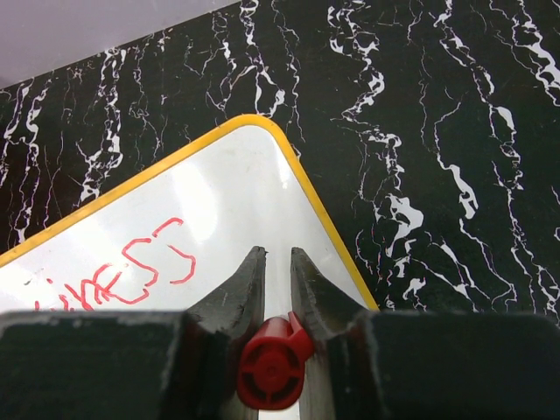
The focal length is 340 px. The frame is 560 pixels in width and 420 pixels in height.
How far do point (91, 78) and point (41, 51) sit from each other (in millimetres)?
87

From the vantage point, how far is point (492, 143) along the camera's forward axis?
0.996ft

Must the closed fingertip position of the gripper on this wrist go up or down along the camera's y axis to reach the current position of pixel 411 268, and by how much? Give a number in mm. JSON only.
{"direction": "down", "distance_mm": 26}

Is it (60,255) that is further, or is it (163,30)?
(163,30)

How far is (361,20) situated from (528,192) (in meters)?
0.262

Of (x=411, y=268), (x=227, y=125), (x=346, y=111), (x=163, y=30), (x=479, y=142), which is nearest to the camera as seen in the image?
(x=227, y=125)

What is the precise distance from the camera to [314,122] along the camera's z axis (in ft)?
1.188

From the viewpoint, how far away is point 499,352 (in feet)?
0.103

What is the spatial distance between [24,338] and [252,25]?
1.585ft

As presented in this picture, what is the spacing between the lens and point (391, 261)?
292mm

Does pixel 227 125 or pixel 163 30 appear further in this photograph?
pixel 163 30

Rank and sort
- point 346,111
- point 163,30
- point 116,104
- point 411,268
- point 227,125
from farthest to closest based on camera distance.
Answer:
point 163,30 → point 116,104 → point 346,111 → point 411,268 → point 227,125

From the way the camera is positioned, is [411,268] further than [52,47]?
No

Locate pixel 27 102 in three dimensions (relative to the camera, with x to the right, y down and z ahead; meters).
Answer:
(-0.391, -0.170, 0.518)

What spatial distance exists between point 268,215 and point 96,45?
47.5 cm

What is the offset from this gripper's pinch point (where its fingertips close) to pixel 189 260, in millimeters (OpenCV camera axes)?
(-54, 8, 53)

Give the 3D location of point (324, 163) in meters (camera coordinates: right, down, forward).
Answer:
(0.041, -0.050, 0.342)

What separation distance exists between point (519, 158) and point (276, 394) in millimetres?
315

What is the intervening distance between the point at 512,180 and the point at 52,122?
22.34 inches

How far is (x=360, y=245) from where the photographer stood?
304mm

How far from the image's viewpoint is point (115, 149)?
430mm

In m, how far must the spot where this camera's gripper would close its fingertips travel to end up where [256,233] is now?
0.056

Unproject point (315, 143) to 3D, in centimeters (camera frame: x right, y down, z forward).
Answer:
(3.3, -7.2, 35.3)

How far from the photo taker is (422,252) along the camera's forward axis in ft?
0.942

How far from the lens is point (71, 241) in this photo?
19.2 centimetres

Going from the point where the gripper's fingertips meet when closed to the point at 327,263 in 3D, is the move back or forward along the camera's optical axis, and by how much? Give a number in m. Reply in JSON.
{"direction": "forward", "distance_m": 0.065}

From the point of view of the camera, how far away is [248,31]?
0.439 meters
